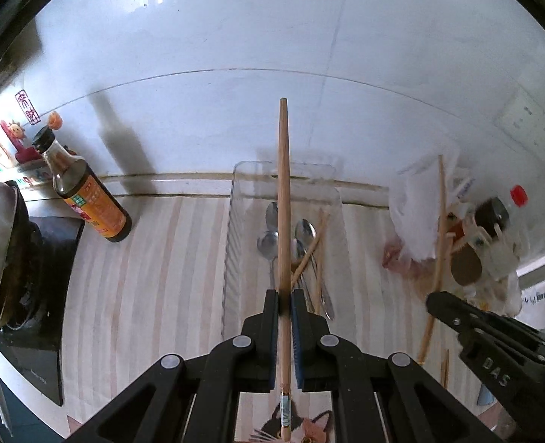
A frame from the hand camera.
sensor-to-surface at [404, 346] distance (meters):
0.28
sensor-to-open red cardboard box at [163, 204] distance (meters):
No open red cardboard box in view.
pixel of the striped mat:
[149, 281]
